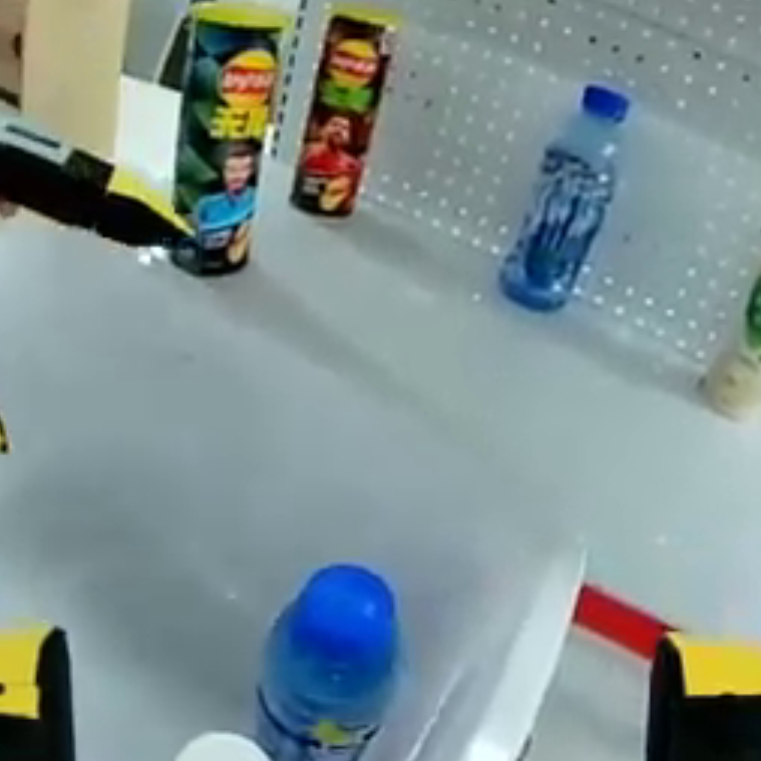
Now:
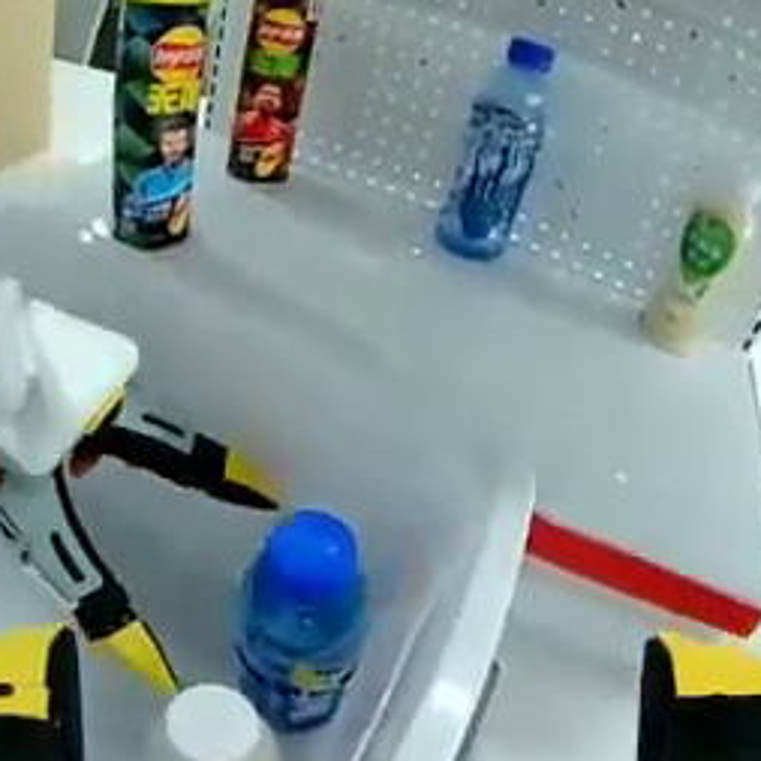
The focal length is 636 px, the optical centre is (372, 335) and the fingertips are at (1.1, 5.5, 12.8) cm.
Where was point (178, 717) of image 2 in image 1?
out of view
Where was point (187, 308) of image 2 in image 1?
[241, 340]
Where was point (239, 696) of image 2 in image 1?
[255, 746]
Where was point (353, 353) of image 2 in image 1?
[407, 401]
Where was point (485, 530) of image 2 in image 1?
[532, 596]
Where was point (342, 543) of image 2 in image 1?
[379, 600]
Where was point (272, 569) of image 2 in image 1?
[304, 621]
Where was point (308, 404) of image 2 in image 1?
[356, 451]
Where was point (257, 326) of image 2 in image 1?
[309, 364]
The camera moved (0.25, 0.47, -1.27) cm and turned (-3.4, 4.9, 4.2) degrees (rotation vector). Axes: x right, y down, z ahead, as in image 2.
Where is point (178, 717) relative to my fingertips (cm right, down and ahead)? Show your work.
Same point in image 1: out of view, so can't triangulate
Depth by eye ≈ 21.4 cm
Right of the camera ≈ -7.8 cm
Down from the camera ≈ 15.4 cm
Offset = (right, down, depth) - fingertips = (-7.8, 15.4, 21.4) - (1.1, 5.5, 12.8) = (-8.9, 9.9, 8.6) cm
Between the fingers? no
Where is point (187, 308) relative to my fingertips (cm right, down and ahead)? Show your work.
Same point in image 1: (241, 340)
Lens distortion: small
Corrected for the turn = (241, 340) rotated by (3.4, -4.9, -4.2) degrees = (182, 314)
Shift in y = 314 - 308 = 6 px, too small to triangulate
Depth by eye ≈ 35.3 cm
Right of the camera ≈ -10.6 cm
Down from the camera ≈ -1.5 cm
Offset = (right, down, depth) - fingertips = (-10.6, -1.5, 35.3) - (1.1, 5.5, 12.8) = (-11.7, -7.0, 22.5) cm
Between the fingers? no
